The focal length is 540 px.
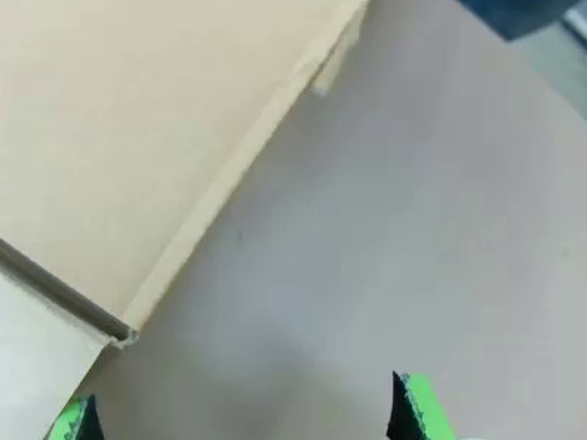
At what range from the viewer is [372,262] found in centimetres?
26.6

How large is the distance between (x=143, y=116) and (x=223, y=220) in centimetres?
11.2

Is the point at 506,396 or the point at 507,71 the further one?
the point at 507,71

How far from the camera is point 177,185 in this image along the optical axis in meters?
0.143

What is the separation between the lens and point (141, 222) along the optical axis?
0.138 metres

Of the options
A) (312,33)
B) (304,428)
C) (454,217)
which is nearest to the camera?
(312,33)

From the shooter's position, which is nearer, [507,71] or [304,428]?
[304,428]

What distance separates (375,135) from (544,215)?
116mm

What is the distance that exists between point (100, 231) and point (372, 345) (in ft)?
0.536

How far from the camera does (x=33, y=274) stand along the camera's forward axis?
0.431 feet

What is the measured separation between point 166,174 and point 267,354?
0.128 metres

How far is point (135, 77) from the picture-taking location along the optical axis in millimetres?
143

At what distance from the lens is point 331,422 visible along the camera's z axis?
0.802 ft

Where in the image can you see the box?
(91, 85)

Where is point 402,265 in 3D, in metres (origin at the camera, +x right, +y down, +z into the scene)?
(0.055, 0.022, 0.270)

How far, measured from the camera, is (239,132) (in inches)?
5.95

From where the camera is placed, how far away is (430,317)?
0.879 feet

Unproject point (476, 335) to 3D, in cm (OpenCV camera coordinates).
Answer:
(9.9, 5.9, 27.3)
